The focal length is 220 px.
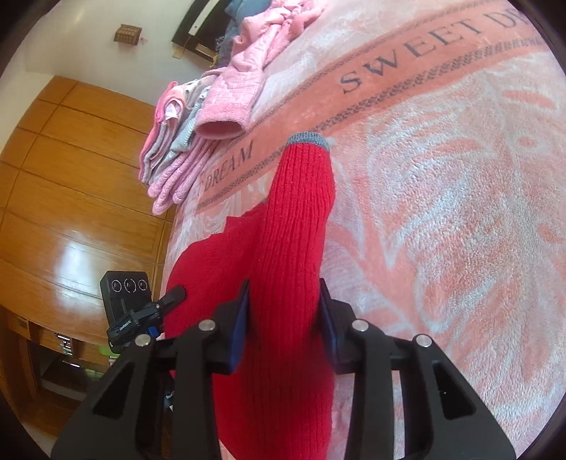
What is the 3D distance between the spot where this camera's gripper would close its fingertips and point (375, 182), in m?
0.096

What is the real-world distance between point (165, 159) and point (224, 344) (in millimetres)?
608

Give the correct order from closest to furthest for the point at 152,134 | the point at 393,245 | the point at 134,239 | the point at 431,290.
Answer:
the point at 431,290, the point at 393,245, the point at 152,134, the point at 134,239

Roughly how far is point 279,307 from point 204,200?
0.404 meters

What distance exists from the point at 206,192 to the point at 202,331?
1.417ft

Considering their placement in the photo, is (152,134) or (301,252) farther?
(152,134)

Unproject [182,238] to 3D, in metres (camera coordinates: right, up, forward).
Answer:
(-0.259, -0.016, 0.512)

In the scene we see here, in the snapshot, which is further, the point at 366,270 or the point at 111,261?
the point at 111,261

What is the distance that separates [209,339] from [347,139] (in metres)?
0.175

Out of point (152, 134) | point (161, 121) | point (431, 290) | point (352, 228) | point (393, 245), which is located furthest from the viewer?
point (152, 134)

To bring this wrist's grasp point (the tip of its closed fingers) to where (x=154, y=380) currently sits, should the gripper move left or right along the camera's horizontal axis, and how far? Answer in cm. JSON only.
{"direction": "left", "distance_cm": 4.6}

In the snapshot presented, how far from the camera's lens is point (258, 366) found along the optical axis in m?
0.099

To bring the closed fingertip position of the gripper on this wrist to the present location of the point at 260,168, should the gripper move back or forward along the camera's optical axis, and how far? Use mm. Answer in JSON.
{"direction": "forward", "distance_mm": 151}

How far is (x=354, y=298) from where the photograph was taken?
0.426 ft

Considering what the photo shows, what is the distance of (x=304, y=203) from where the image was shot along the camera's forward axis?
125 millimetres

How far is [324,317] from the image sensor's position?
9.1 cm

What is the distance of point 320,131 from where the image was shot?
20.1cm

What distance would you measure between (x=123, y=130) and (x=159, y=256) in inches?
50.90

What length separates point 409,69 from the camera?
128mm

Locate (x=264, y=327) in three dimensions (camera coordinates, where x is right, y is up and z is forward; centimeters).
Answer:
(-1.0, -4.8, 10.2)

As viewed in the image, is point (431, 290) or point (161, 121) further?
point (161, 121)

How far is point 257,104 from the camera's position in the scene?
14.99 inches

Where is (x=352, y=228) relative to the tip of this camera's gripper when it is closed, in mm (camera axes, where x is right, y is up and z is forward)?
(47, 39, 16)

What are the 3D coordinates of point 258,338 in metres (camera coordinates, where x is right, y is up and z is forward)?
(-0.013, -0.055, 0.103)

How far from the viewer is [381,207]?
13.2cm

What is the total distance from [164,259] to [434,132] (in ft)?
6.243

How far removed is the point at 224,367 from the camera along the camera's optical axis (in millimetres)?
63
